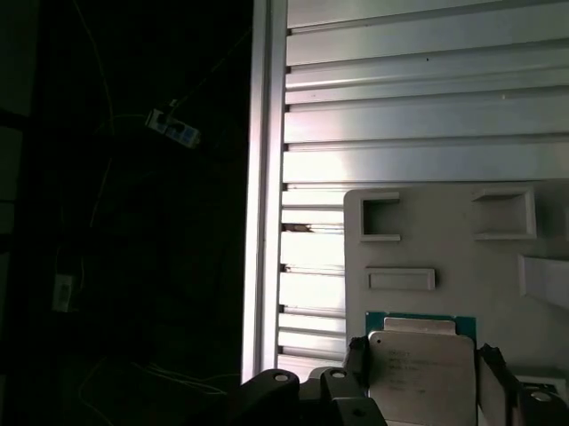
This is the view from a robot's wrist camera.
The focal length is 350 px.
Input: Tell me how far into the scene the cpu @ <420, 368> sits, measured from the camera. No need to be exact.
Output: about 14 cm
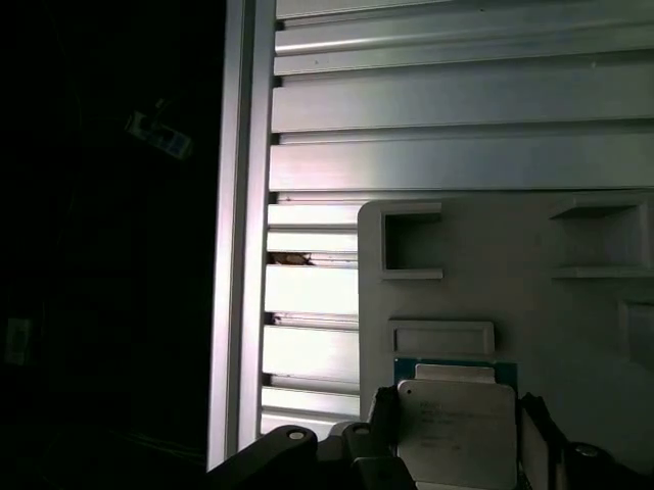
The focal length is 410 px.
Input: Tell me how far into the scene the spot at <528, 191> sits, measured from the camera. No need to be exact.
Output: about 23 cm
